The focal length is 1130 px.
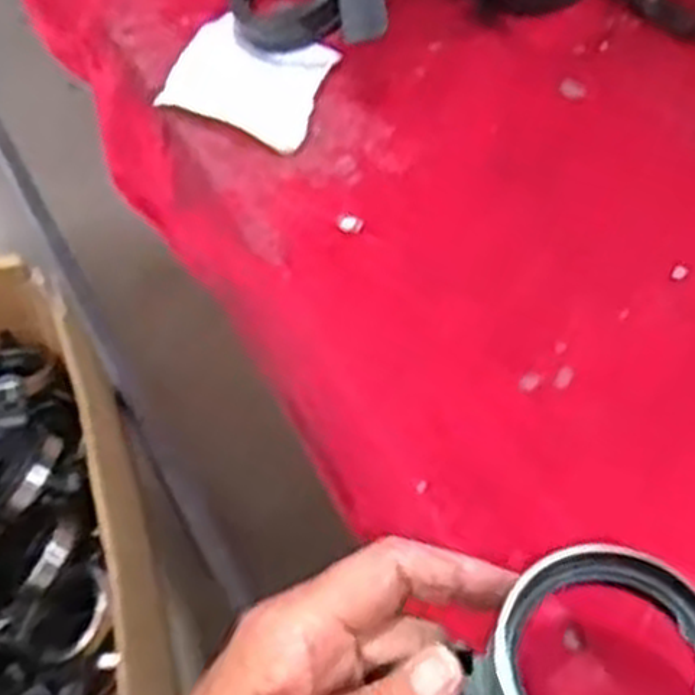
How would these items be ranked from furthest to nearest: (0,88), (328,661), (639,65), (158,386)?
(0,88) > (158,386) > (639,65) > (328,661)

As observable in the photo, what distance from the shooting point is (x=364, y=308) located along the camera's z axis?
46.3cm

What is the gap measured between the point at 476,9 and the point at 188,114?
15.9 centimetres

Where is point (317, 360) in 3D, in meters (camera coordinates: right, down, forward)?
(-0.012, 0.005, 0.458)

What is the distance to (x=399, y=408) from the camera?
1.440 ft

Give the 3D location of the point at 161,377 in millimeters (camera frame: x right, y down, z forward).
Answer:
(-216, 35, 1306)

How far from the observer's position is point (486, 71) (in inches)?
21.61

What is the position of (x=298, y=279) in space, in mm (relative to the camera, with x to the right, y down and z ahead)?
(-21, -29, 471)

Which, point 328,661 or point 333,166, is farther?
point 333,166

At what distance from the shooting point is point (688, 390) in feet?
1.478

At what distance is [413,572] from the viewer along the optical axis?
37.0cm

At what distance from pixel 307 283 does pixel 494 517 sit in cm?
12.5

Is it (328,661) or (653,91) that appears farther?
(653,91)

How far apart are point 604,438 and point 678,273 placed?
0.302 ft

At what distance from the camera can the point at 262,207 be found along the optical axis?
0.492 m

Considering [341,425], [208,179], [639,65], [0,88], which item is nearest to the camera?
[341,425]

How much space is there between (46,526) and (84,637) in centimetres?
11.3

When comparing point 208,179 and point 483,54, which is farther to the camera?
point 483,54

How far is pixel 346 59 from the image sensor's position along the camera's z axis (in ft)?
1.782

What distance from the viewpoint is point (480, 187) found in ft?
1.671

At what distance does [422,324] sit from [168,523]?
2.154 feet

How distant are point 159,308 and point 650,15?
2.874 feet

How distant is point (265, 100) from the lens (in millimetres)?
522
